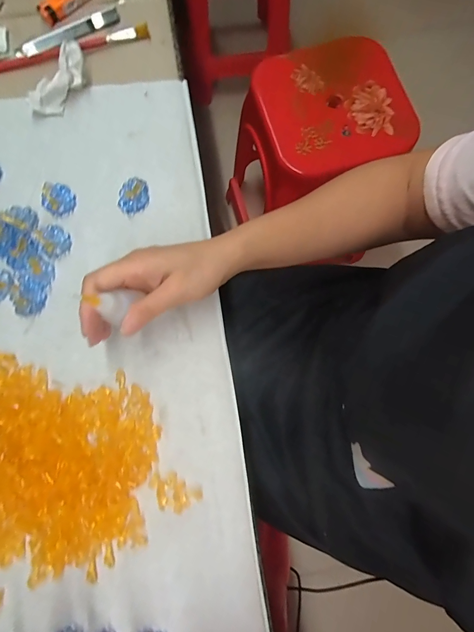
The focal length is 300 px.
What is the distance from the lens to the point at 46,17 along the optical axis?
34.7cm

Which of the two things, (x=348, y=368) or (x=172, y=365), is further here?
(x=172, y=365)

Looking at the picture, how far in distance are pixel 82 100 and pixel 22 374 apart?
0.293 meters

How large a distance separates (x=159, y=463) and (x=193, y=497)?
4.0cm

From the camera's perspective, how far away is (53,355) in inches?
11.12

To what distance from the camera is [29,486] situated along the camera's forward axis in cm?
23.8

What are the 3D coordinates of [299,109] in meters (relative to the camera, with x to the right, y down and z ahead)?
(0.125, -0.411, 0.606)

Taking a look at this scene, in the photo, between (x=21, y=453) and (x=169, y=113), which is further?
(x=169, y=113)

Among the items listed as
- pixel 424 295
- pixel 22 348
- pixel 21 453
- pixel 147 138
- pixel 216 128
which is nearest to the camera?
pixel 424 295

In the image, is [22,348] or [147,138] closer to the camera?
[22,348]

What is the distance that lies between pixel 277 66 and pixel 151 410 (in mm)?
710

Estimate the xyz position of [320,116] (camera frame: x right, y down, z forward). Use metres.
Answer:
(0.164, -0.392, 0.598)

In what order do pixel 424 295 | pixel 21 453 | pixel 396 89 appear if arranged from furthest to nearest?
pixel 396 89, pixel 21 453, pixel 424 295

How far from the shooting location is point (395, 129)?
23.47 inches

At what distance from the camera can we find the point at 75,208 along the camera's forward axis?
31.0 cm

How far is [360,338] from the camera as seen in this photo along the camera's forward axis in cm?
24.9

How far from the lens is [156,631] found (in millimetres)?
237

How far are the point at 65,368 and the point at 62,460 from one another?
0.255ft

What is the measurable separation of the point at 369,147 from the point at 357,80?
0.475ft

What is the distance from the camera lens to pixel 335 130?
59.5cm

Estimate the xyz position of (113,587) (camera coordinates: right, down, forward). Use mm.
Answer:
(-99, 217, 243)

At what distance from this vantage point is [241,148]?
896 millimetres

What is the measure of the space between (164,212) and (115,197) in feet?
0.182
